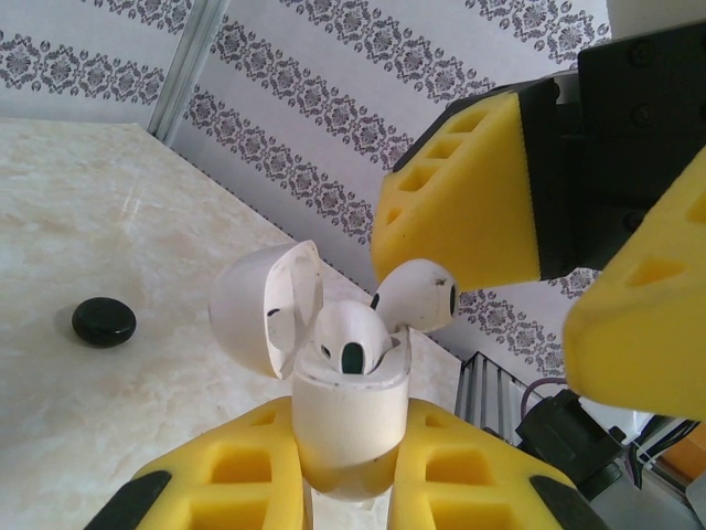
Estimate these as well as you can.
Judging from the image, how far is the dark round puck at (x=105, y=320) from the spot at (x=42, y=40), in cm? Return JSON. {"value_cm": 44.5}
Judging from the image, how far is the spot at (x=72, y=260) from the white charging case at (x=348, y=414), in cm? Return JSON. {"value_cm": 44.7}
Judging from the image, how far is the spot at (x=88, y=160) from the spot at (x=395, y=105), in cm? Return JSON. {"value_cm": 46.5}
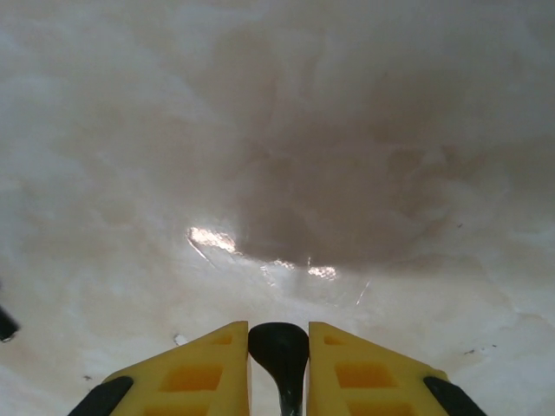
Judging from the image, how far is the spot at (x=11, y=152) from the black earbud at (x=278, y=351), in cm? Return JSON. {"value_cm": 10.1}
Judging from the image, how far is the spot at (x=44, y=163) from the spot at (x=396, y=382), in cm? Return JSON. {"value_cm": 11.4}
Judging from the image, how far is the spot at (x=300, y=265) from the spot at (x=177, y=237), in cm? Return JSON. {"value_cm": 4.1}
